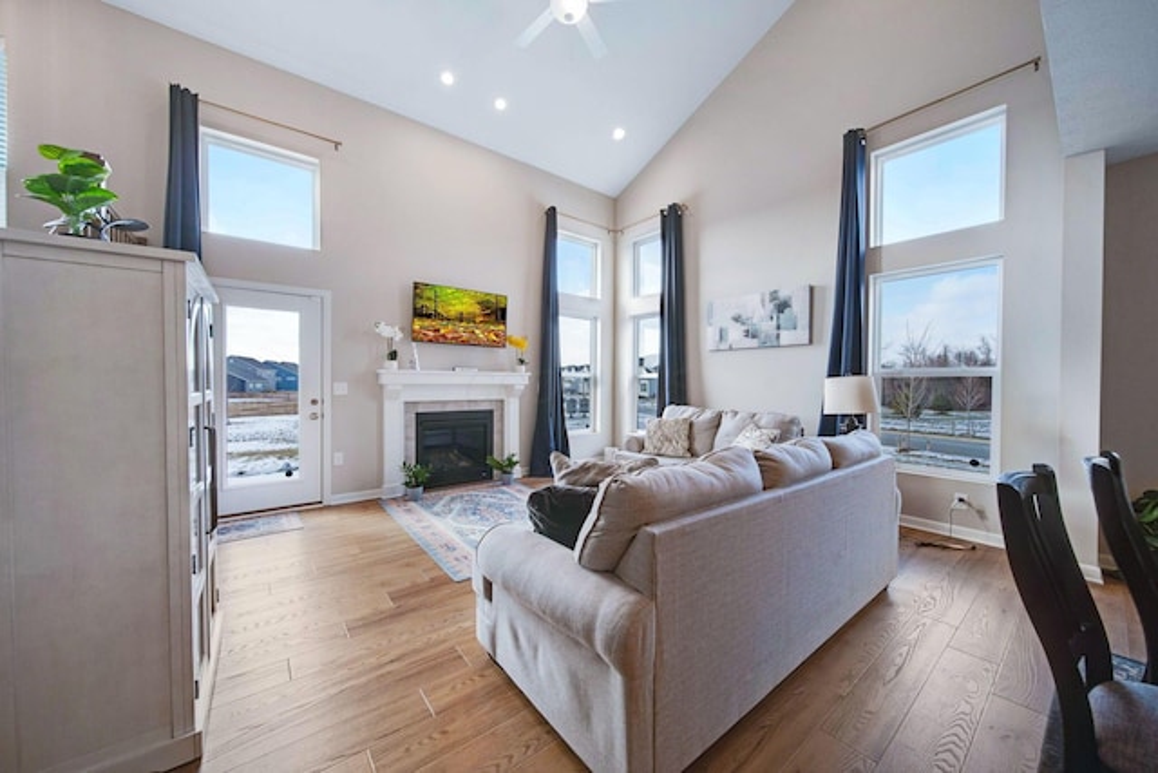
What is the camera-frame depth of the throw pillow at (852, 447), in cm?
226.6
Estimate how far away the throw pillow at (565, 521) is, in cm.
160.7
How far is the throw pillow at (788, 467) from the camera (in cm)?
186.3
